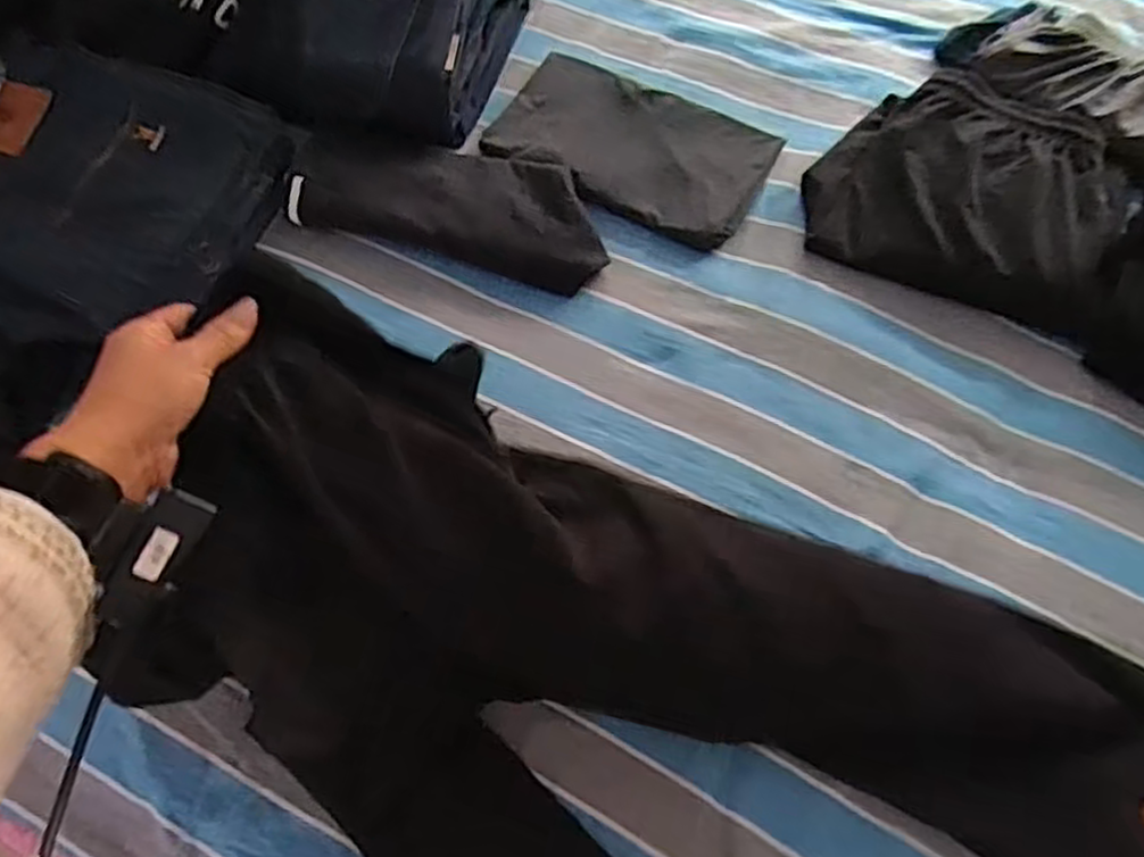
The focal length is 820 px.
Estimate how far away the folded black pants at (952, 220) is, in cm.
84.4
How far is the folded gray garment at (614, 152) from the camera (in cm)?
90.9
